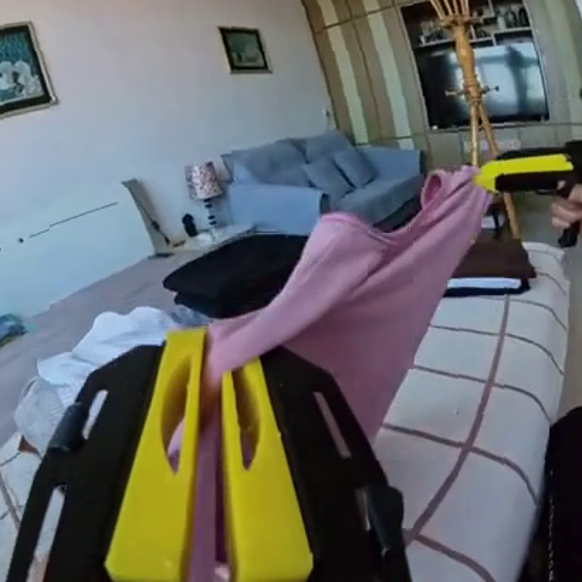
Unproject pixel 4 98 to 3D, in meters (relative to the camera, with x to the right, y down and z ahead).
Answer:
(-1.612, -1.227, 1.838)

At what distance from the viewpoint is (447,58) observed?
142.13 inches

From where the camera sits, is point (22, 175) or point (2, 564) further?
point (22, 175)

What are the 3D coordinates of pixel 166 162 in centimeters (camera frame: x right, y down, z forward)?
(-85.7, -94.5, 272.7)

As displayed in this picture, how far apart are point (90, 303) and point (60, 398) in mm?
1441

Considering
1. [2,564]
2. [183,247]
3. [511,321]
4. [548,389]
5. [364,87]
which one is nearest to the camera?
[2,564]

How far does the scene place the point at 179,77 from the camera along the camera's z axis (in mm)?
2791

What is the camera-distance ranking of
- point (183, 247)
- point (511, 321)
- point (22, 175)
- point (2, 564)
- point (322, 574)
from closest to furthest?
point (322, 574), point (2, 564), point (511, 321), point (22, 175), point (183, 247)

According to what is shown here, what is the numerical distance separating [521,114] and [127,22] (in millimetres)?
3518

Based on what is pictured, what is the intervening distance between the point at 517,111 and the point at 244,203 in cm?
285.8

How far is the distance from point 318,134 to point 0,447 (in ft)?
13.29

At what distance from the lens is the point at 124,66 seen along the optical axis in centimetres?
243.7

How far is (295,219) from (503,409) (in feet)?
6.91

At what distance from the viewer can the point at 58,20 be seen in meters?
2.05

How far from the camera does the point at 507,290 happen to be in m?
1.03

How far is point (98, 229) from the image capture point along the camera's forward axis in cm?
230.7

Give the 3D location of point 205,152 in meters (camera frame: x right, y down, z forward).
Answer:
(-0.627, -1.086, 2.986)

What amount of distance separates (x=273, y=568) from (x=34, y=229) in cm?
247.3

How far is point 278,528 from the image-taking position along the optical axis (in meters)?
0.07

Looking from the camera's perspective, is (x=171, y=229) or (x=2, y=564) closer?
(x=2, y=564)

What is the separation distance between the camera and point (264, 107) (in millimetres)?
3497

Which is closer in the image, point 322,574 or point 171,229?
point 322,574

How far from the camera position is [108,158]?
238.4 centimetres
